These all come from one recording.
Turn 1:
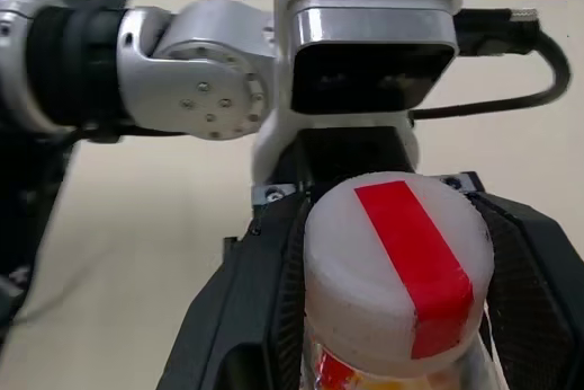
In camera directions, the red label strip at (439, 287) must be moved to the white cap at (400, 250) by 0.6 centimetres left, 0.5 centimetres up and 0.5 centimetres forward.
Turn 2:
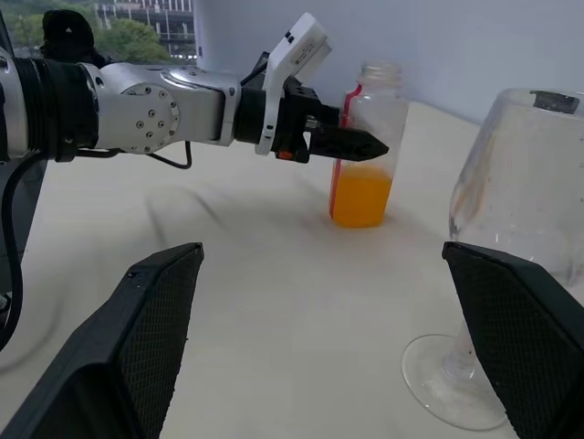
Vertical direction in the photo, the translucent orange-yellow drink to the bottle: up.
